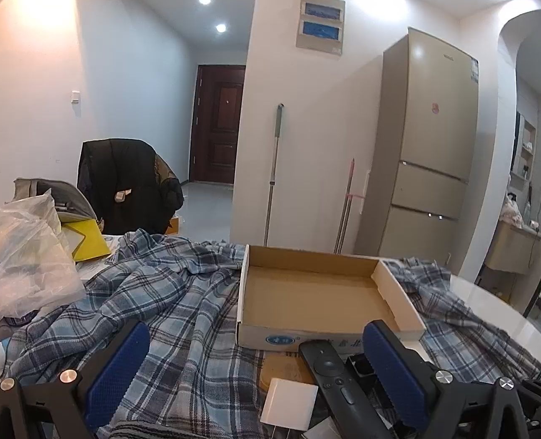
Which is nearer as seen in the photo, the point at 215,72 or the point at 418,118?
the point at 418,118

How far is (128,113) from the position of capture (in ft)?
7.272

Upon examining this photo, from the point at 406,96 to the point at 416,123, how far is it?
156mm

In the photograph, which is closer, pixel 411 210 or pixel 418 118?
pixel 418 118

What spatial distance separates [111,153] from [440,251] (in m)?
2.079

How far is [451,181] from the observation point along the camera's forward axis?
1.243 metres

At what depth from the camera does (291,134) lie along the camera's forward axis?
5.587 ft

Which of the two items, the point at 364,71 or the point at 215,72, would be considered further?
the point at 215,72

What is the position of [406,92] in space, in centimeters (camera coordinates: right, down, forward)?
(74.7, -71.6, 115.0)

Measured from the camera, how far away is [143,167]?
1.334m

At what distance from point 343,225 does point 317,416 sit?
1523mm

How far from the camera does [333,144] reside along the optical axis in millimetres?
1706

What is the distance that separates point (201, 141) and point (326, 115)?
10.288ft

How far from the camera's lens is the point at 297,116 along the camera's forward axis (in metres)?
1.664

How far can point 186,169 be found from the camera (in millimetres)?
4319

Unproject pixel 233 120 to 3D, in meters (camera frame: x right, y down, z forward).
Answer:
(-0.607, -1.698, 4.135)

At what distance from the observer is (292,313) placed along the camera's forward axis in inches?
13.11

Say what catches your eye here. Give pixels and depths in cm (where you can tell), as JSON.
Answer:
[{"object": "plastic bag", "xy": [1, 266]}, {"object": "white charger", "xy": [289, 404], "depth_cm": 17.2}, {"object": "cardboard tray", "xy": [325, 333], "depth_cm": 25.5}, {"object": "plaid cloth", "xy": [172, 299], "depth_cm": 32.0}, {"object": "black remote", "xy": [344, 395], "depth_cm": 17.4}]
